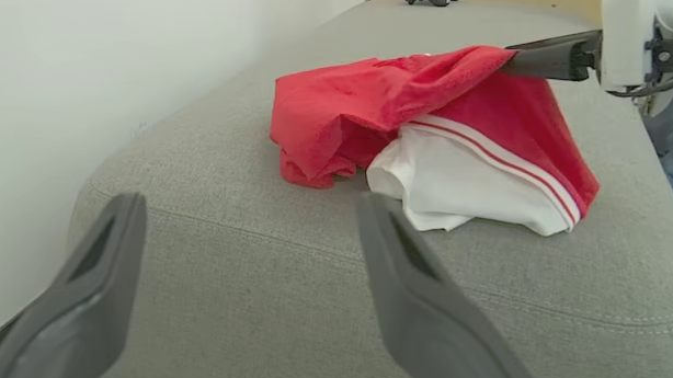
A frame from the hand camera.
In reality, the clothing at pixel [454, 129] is 13.5 centimeters wide.
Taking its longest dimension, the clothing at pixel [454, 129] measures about 24.1 centimeters.
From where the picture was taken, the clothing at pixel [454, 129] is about 41.0 centimeters away.
